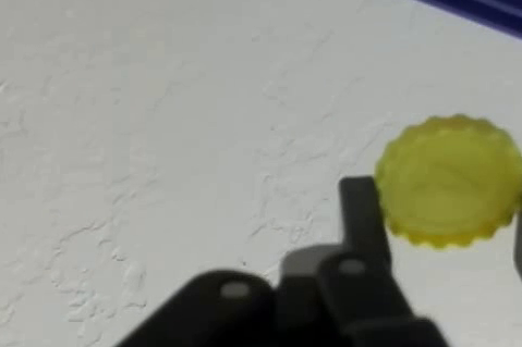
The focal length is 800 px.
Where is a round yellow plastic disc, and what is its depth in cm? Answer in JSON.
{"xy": [451, 169], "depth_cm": 17.1}
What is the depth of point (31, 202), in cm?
28.5
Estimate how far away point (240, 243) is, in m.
0.338
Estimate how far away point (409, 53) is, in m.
0.390
